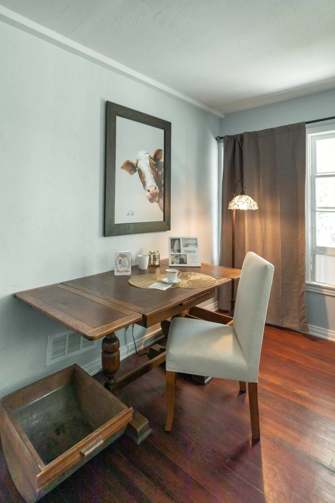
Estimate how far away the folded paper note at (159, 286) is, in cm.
183.1
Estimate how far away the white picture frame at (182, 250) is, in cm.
239.8
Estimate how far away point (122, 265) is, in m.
2.107
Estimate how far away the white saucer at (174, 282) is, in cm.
190.9
